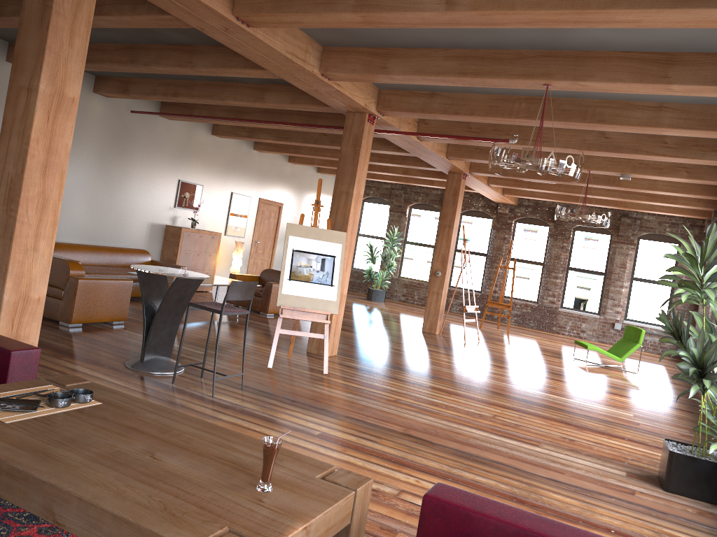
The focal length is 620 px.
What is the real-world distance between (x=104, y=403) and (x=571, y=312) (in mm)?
14001

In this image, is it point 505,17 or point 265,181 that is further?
point 265,181

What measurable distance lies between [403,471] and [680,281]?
2.44 metres

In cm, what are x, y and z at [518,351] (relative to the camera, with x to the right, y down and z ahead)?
(291, 203, 1128)

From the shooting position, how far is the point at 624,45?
498cm

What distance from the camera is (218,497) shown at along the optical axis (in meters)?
2.08

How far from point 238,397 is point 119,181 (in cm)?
649

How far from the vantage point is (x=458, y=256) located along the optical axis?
16732 mm

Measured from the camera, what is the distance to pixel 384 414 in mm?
5506

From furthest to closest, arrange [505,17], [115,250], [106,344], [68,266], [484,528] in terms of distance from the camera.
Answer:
[115,250] > [68,266] > [106,344] > [505,17] > [484,528]

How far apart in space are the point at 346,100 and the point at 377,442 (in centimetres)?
403

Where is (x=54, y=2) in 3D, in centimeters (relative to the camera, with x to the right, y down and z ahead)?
(-183, -143, 374)

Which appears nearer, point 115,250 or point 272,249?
point 115,250

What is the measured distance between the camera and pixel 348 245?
7.78 metres

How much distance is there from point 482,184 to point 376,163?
2254mm

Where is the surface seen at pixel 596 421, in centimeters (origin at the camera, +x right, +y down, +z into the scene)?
(255, 195, 665)

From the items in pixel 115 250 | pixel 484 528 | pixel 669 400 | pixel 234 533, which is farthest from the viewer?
pixel 115 250

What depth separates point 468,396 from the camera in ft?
22.3

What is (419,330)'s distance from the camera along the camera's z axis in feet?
39.1

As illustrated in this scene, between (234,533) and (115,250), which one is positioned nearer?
(234,533)

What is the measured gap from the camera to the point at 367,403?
579 cm

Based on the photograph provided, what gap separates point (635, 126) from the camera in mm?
6400

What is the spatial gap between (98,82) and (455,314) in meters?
10.5
